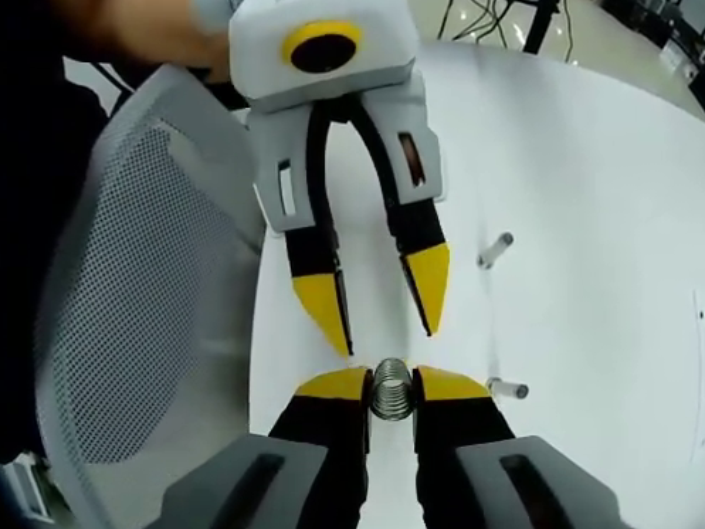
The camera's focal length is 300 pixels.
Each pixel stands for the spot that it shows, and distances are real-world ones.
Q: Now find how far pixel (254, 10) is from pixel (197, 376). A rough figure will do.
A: 29 cm
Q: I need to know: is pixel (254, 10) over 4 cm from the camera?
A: yes
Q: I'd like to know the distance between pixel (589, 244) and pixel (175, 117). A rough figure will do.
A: 44 cm
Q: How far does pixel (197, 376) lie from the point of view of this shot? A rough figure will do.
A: 25 cm
